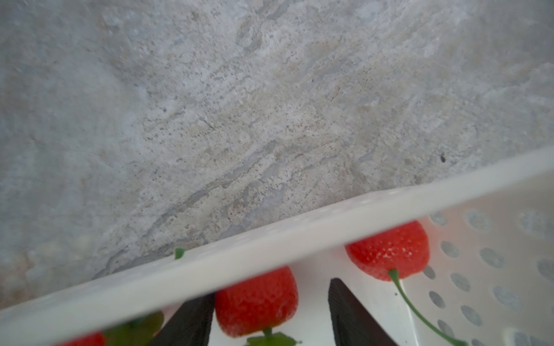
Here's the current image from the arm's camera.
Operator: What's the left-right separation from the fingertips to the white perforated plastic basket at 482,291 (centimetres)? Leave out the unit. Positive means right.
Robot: +9.0
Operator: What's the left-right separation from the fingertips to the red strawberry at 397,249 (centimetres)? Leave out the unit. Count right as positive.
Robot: +5.9
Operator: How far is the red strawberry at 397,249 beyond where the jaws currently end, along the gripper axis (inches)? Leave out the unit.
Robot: 0.2
